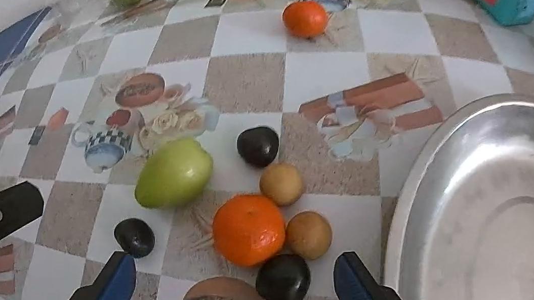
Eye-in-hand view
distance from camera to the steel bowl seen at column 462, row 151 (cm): 15.4
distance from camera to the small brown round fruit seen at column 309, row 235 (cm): 15.6
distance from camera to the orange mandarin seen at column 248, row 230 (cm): 15.6
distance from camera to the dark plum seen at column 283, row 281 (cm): 15.0
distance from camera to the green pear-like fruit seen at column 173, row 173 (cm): 18.2
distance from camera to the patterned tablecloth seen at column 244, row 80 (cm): 24.2
